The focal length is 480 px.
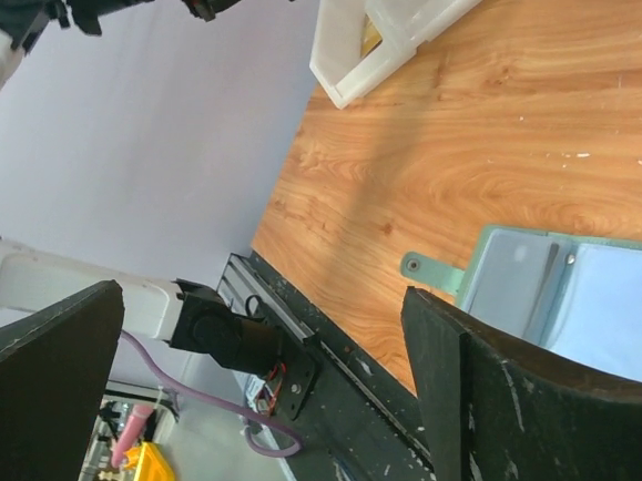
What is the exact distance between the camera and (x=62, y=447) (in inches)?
4.11

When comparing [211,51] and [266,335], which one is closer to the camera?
[266,335]

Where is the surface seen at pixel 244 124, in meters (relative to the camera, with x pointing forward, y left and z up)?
(0.801, 0.131, 0.197)

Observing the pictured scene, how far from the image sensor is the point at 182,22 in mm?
723

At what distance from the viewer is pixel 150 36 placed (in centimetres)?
70.9

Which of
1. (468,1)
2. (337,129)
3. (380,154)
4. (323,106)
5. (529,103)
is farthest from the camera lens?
(323,106)

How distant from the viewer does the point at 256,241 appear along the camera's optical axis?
79.1 centimetres

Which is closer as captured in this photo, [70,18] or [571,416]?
[571,416]

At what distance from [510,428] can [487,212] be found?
1.073 feet

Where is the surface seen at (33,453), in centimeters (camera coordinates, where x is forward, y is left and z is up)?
(9.2, 5.9, -4.4)

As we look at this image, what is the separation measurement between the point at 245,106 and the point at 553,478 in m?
0.787

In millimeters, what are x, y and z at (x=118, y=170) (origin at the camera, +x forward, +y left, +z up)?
(738, 327, 113)

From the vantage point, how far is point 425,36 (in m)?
0.492

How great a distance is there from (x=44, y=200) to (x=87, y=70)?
8.28 inches

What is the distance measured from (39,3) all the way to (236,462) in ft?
1.802

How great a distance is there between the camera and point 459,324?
10.8cm

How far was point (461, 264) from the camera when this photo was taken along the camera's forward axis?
39.3 centimetres

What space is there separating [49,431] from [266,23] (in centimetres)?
78.6

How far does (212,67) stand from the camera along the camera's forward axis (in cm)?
75.7

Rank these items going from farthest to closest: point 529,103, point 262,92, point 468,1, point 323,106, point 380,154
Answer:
point 262,92 → point 323,106 → point 380,154 → point 468,1 → point 529,103

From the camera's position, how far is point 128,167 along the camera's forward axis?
0.744 meters

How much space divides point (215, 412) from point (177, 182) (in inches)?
14.75
